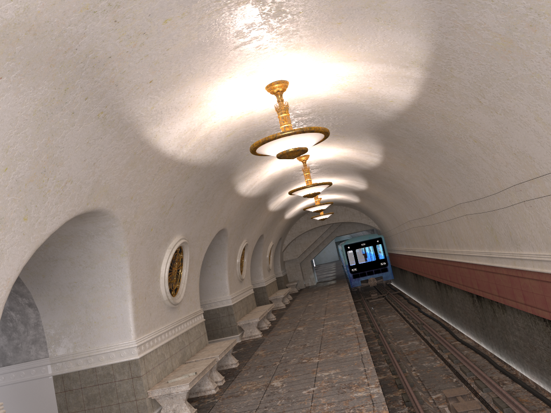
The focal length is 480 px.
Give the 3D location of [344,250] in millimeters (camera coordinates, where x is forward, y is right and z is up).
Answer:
(23933, 3441, -2226)

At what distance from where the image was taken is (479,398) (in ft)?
26.3

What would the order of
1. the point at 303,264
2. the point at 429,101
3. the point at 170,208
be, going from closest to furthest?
1. the point at 429,101
2. the point at 170,208
3. the point at 303,264

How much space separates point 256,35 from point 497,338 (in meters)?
7.96

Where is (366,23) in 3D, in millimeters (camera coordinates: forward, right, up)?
(4454, 846, 1705)

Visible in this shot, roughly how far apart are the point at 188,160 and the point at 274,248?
49.3ft

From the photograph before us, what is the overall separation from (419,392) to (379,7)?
707cm

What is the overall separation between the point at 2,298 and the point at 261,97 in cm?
377

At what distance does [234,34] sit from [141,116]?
1.30m

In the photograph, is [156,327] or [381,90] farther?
[156,327]

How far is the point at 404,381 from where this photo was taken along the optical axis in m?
8.83

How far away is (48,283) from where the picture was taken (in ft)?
21.6

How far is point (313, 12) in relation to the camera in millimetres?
4266

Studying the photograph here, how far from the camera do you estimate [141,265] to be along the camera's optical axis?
6920mm

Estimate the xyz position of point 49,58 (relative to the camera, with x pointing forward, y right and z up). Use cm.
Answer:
(334, -158, 104)

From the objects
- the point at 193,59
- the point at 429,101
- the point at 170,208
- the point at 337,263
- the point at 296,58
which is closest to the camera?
the point at 193,59

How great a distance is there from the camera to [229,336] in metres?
12.4

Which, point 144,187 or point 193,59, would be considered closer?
point 193,59

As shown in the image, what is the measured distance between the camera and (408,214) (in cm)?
1441

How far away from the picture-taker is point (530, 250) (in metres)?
6.60

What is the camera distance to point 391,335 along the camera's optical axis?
14.7m

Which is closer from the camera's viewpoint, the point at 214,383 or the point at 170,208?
the point at 170,208

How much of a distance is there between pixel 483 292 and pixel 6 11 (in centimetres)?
912
